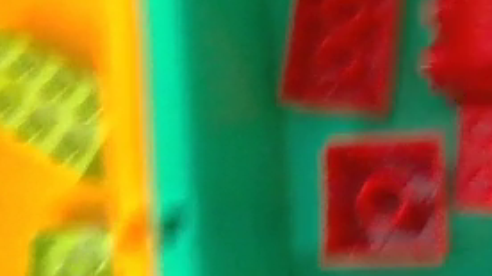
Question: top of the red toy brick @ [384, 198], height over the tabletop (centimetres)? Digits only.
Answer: 4.2

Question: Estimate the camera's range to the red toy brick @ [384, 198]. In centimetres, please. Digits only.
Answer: 19.0

